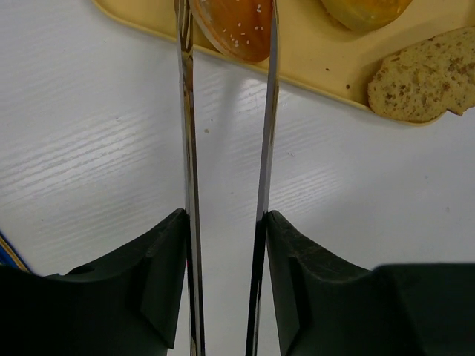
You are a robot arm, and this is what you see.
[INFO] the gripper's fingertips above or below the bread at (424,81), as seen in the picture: below
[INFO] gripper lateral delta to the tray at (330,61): right 80 millimetres
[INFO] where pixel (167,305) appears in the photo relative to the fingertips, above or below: below
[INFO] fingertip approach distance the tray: 141 millimetres
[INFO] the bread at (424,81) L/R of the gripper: right
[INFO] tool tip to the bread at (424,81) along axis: 119 millimetres
